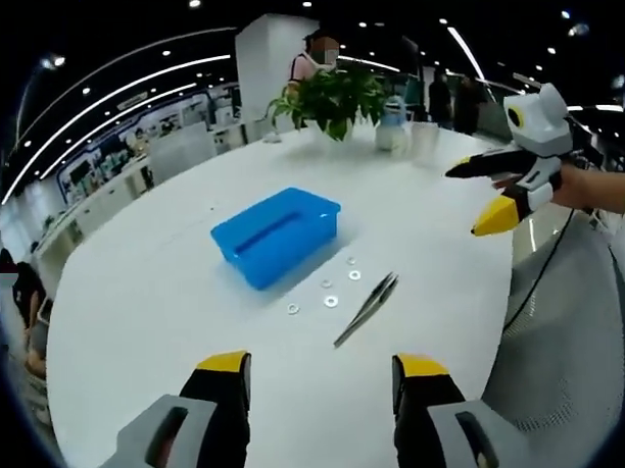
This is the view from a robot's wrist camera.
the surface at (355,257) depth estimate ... 305 mm.
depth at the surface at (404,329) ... 205 mm.
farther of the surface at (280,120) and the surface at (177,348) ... The surface at (280,120).
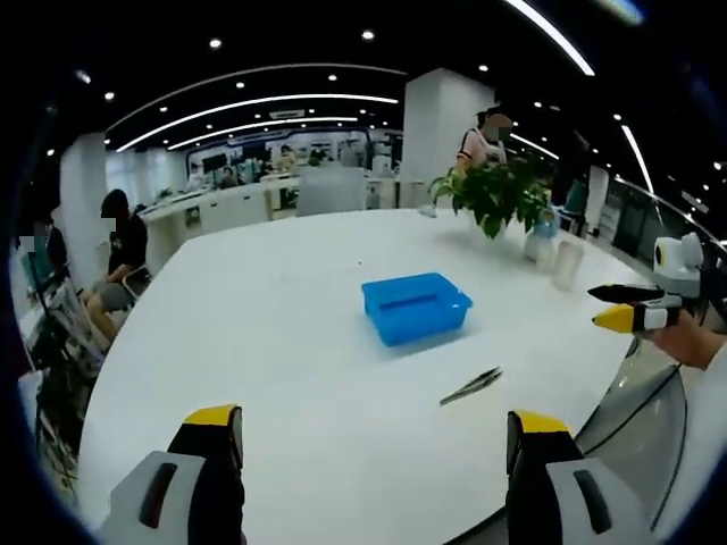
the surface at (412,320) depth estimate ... 364 mm.
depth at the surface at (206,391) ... 274 mm.
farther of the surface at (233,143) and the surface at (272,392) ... The surface at (233,143).
